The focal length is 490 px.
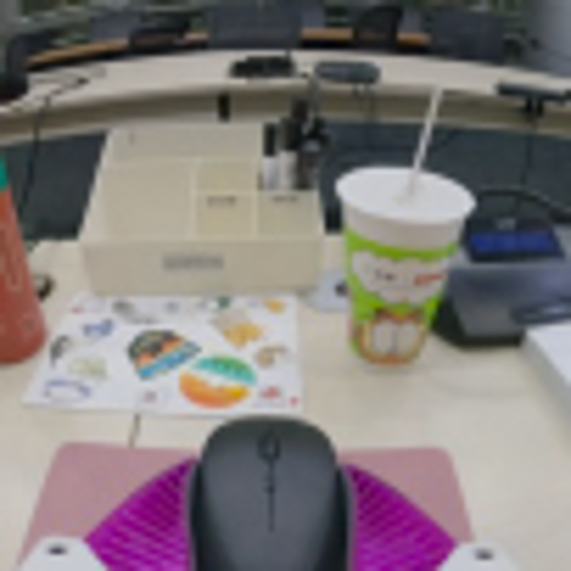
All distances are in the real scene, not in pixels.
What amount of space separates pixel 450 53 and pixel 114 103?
240.9cm

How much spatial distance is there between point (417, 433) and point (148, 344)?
0.724ft

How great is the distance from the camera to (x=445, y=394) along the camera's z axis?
34.4 centimetres

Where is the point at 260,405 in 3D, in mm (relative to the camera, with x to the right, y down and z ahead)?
(-17, 84, 334)

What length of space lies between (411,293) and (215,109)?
1.24 meters

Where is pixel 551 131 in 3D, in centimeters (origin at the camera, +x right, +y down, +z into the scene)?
(93.2, -53.4, 146.9)

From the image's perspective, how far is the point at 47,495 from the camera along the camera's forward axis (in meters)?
0.26

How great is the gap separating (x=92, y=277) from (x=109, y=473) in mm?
207

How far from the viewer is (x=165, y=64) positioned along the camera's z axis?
71.86 inches

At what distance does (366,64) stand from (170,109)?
2.087 feet

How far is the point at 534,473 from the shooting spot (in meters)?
0.28

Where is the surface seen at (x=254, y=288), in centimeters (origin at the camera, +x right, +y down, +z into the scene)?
(-2.8, 0.2, 44.6)

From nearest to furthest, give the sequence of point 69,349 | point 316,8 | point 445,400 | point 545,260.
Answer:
point 445,400
point 69,349
point 545,260
point 316,8

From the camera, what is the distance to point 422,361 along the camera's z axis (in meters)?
0.38

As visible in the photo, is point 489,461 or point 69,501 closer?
point 69,501

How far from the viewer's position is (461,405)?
1.095ft

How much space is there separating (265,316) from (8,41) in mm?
4588

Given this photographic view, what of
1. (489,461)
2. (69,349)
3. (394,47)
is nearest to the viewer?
(489,461)

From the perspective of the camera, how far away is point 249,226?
0.45 meters

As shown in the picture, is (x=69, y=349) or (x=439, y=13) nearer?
(x=69, y=349)

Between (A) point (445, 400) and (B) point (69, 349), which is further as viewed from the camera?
(B) point (69, 349)

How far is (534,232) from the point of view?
443mm

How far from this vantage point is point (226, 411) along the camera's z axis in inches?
12.96
